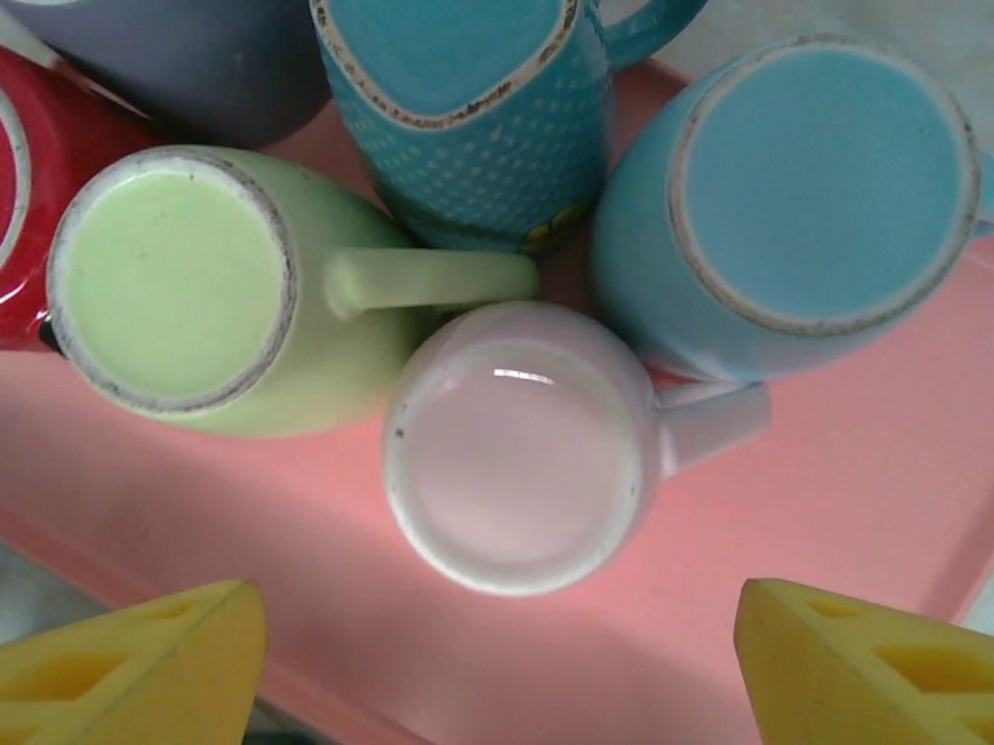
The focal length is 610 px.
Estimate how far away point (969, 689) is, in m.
0.067
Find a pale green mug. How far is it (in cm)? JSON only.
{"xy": [233, 295], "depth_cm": 12.7}
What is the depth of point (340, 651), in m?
0.237
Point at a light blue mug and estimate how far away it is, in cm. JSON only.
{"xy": [805, 193], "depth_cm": 11.4}
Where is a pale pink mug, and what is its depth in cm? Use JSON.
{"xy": [533, 441], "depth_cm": 12.2}
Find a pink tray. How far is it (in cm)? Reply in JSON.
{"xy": [864, 495], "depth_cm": 21.4}
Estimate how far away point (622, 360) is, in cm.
13.2
